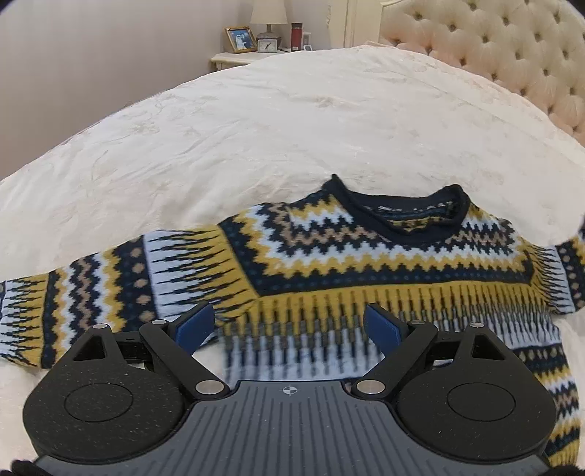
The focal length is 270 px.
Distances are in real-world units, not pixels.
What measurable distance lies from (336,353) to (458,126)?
1.864 ft

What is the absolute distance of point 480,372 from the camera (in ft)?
0.189

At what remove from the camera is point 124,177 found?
0.328 metres

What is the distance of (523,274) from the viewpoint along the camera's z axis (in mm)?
247

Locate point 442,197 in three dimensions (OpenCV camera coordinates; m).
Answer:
(0.204, -0.066, 0.317)

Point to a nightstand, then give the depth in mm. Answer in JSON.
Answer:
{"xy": [249, 55], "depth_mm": 1063}

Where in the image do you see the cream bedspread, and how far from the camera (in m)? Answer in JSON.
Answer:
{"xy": [293, 121], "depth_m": 0.430}

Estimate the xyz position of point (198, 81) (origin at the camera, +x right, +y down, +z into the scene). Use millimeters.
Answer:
(-214, -402, 552)

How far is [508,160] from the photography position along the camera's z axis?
420mm

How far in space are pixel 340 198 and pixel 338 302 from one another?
0.129 metres

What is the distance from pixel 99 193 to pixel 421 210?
16.56 inches

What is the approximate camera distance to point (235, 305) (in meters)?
0.227

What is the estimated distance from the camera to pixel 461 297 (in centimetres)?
23.4

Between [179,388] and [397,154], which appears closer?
[179,388]

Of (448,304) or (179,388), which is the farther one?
(448,304)

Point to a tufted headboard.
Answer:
(512, 55)

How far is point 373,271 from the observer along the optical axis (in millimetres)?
255

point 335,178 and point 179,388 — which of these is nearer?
point 179,388

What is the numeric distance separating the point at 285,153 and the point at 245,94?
240 mm

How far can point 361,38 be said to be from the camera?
91.7 centimetres

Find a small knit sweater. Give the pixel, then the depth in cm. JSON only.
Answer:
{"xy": [347, 256], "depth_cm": 26.4}
